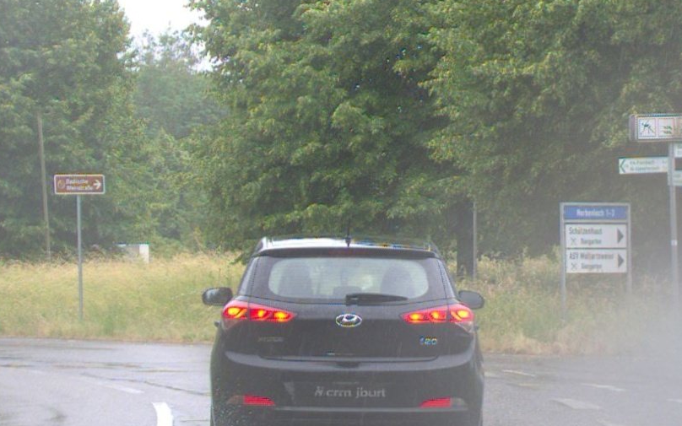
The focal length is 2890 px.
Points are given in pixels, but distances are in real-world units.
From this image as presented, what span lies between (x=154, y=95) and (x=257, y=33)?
20683mm

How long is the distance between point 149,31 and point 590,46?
29.3 m

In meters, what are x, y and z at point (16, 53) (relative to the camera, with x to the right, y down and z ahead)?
(-7.44, -3.63, 66.51)

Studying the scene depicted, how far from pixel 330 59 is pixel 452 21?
7.18 ft

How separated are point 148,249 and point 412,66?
67.0 ft

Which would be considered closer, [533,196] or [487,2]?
[533,196]

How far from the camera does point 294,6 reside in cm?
5110

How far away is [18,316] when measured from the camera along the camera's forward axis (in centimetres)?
4966

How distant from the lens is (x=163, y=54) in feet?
227

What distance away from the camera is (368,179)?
48.5 meters

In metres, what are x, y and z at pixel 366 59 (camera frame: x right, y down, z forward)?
(0.44, -2.58, 49.13)

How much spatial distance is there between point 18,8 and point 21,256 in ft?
18.5

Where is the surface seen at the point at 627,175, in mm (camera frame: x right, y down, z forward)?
(4118, -535, 41558)

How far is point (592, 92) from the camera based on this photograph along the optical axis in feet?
131

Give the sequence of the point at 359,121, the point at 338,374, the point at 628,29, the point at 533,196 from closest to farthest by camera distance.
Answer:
the point at 338,374 → the point at 628,29 → the point at 533,196 → the point at 359,121

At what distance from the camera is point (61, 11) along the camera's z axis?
67608 millimetres

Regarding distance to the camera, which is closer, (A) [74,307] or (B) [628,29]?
(B) [628,29]

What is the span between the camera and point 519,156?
4203 cm

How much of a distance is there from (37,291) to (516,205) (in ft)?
59.1

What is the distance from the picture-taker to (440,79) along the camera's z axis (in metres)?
52.1

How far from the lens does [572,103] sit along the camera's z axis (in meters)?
40.5

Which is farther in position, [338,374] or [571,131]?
[571,131]

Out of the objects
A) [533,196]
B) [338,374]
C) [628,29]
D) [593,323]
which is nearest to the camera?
[338,374]
